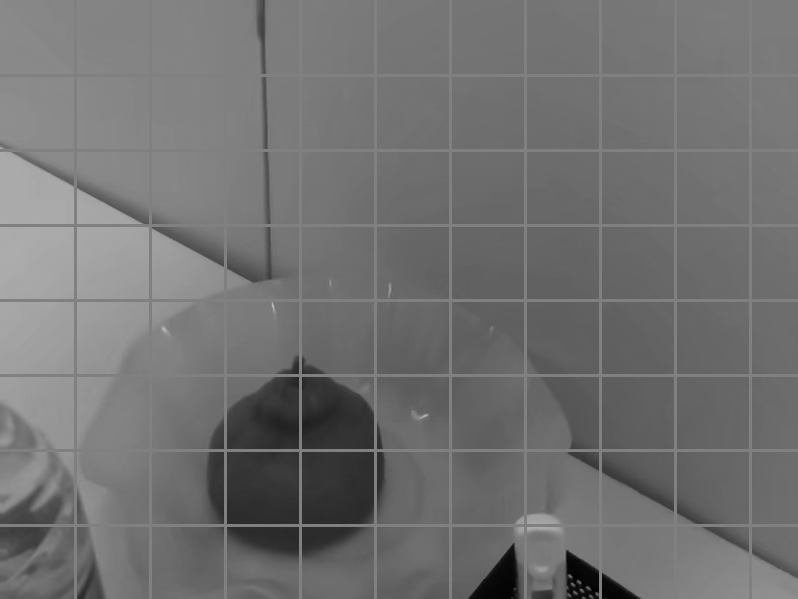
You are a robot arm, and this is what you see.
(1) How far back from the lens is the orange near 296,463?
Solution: 33.2 cm.
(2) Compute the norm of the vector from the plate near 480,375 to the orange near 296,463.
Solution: 12.0 cm.
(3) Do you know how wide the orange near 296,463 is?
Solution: 8.5 cm.
